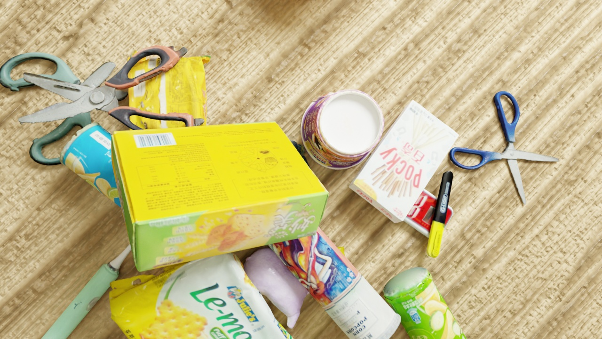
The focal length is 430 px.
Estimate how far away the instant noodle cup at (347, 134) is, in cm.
57.5
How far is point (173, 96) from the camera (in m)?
0.563
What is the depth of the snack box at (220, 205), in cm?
49.9
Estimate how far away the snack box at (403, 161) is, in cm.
60.1
